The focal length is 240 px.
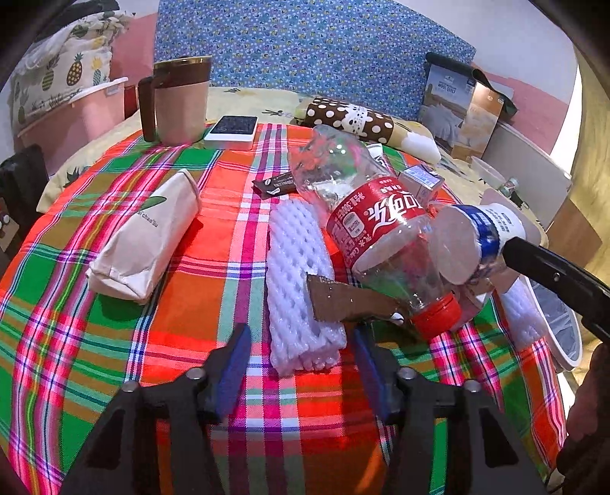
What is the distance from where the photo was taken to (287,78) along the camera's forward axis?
0.982 meters

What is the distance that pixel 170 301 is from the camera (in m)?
0.124

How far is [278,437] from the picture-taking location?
89 millimetres

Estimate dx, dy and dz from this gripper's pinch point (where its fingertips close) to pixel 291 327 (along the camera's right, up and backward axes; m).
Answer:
(-0.005, 0.008, 0.027)

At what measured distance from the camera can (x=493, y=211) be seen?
11.1cm

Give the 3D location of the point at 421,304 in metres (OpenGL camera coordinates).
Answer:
(0.063, -0.020, -0.113)

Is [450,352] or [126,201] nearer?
[450,352]

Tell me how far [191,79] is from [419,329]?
35.7cm

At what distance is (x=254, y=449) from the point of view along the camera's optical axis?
0.272 ft

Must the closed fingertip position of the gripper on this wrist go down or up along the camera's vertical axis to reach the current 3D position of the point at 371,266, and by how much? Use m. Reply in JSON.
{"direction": "up", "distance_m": 0.035}

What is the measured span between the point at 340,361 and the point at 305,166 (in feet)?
0.393

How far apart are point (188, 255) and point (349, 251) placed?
106 mm

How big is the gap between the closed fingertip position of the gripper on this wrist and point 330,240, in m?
0.083

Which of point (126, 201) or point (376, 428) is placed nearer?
point (376, 428)

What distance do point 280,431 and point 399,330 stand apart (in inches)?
3.88

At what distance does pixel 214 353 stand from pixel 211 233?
0.103 metres

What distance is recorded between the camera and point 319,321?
0.102m

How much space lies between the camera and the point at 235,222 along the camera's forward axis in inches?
7.05

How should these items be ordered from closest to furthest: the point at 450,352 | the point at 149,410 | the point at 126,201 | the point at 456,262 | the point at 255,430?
the point at 149,410, the point at 255,430, the point at 456,262, the point at 450,352, the point at 126,201

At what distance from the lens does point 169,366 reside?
3.96 inches

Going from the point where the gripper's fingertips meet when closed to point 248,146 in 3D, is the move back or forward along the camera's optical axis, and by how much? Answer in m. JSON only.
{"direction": "forward", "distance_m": 0.145}

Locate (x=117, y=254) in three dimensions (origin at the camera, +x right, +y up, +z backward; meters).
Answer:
(-0.096, 0.007, -0.094)

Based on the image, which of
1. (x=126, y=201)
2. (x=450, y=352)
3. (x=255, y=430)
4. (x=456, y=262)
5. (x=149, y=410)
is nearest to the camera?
(x=149, y=410)

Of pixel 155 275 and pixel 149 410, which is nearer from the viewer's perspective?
pixel 149 410

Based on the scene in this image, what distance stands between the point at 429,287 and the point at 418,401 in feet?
0.224

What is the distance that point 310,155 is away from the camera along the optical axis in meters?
0.140

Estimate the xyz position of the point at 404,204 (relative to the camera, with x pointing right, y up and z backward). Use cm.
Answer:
(5.4, 3.4, -11.4)
